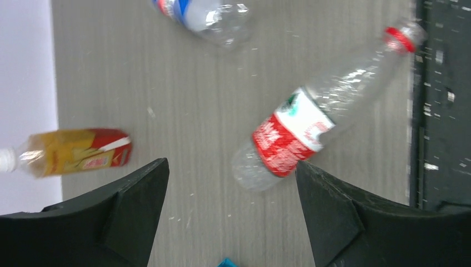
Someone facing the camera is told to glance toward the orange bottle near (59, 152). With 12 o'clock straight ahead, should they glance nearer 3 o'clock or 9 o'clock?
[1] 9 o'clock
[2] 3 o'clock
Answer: [2]
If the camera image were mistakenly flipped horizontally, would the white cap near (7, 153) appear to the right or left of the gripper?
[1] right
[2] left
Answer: [1]
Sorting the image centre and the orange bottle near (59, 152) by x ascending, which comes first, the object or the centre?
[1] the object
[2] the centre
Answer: [1]
